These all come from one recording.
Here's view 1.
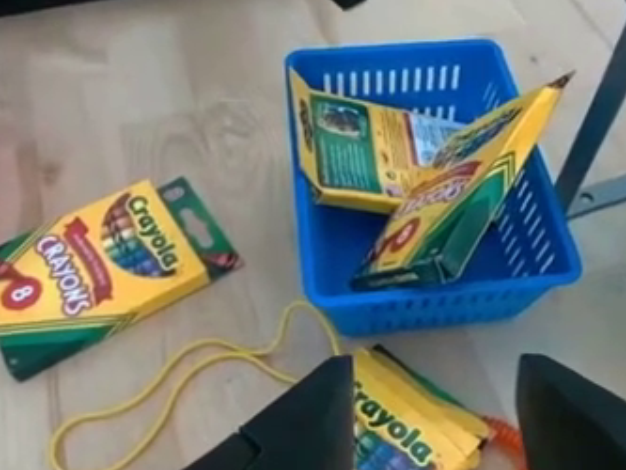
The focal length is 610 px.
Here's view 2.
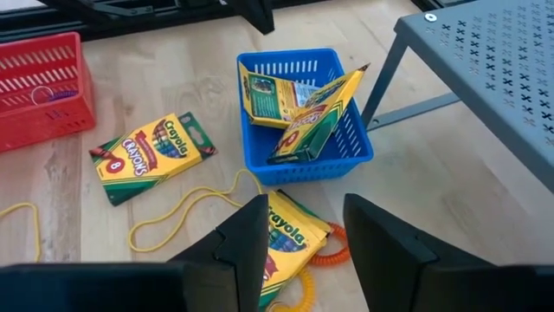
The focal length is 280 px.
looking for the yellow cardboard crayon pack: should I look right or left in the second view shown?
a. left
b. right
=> a
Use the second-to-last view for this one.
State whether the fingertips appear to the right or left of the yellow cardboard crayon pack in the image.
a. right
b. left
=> a
